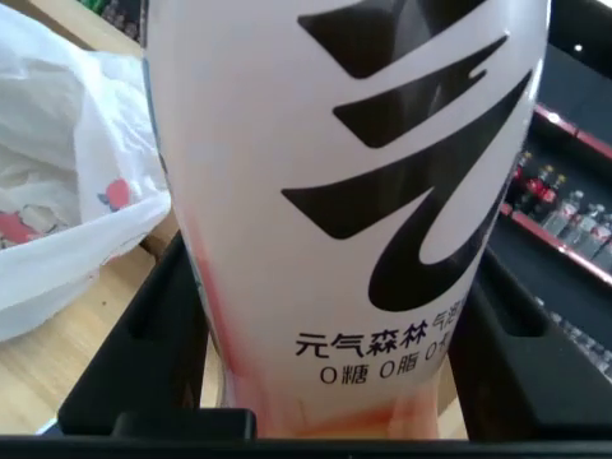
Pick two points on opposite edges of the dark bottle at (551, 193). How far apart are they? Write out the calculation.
Physical size ~ 20.5 cm
Edge pixels: (537, 219), (562, 175)
Size in the image = sqrt((562 - 537)**2 + (219 - 175)**2) = 51 px
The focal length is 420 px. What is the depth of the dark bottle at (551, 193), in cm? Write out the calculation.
Distance from the camera = focal length * physical size / size in the image = 420 * 20.5 / 51 = 168.8 cm
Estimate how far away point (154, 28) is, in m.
0.056
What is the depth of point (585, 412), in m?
0.064
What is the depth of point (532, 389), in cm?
6.7
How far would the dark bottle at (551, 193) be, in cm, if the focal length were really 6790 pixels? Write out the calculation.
Distance from the camera = focal length * physical size / size in the image = 6790 * 20.5 / 51 = 2729.3 cm
